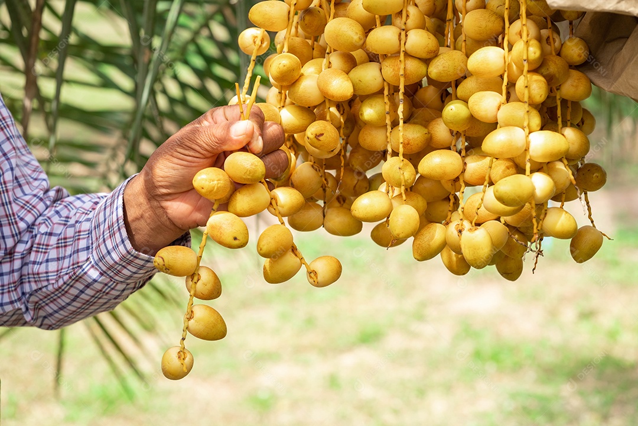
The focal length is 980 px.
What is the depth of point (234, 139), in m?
0.693
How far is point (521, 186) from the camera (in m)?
0.616
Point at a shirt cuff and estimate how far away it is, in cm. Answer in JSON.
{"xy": [119, 242], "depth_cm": 87.1}
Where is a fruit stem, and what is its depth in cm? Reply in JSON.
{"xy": [192, 291], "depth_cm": 66.6}
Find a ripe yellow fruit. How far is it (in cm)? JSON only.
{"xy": [409, 70], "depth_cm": 67.4}
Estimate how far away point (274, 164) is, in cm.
70.5
